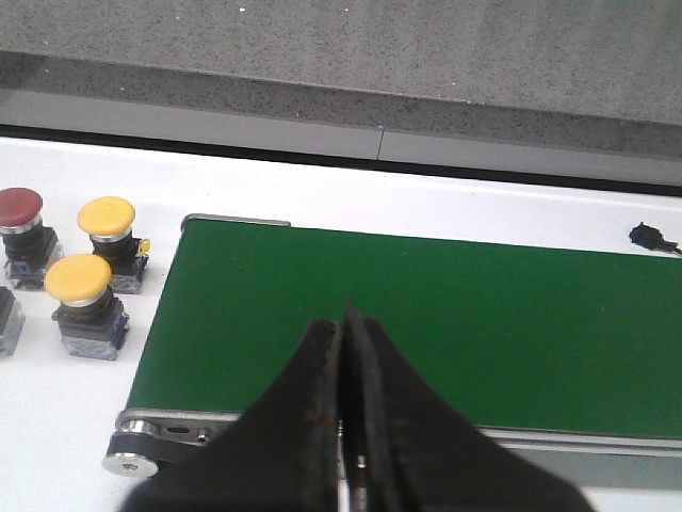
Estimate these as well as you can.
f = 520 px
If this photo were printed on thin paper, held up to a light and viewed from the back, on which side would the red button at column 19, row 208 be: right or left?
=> Right.
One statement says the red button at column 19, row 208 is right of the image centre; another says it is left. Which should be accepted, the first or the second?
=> The second.
